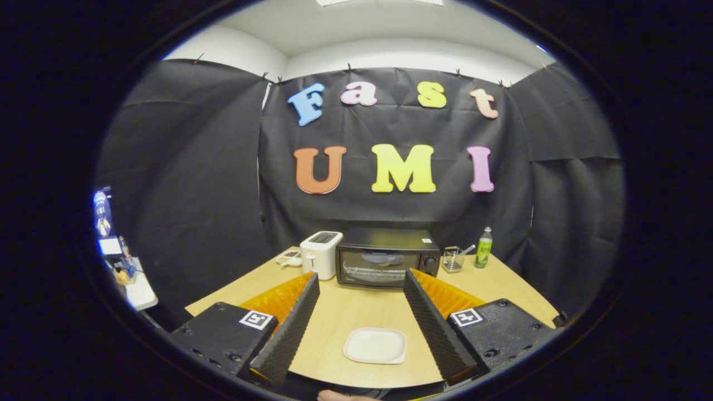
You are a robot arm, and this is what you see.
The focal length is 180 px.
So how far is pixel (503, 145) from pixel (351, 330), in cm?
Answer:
128.9
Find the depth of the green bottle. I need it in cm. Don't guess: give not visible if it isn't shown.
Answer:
62.1
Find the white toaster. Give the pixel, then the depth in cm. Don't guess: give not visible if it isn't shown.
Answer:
(321, 254), 58.8 centimetres
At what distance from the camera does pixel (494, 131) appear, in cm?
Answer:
79.8
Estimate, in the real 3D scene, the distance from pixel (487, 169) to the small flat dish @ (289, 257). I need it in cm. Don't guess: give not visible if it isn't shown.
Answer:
116.0
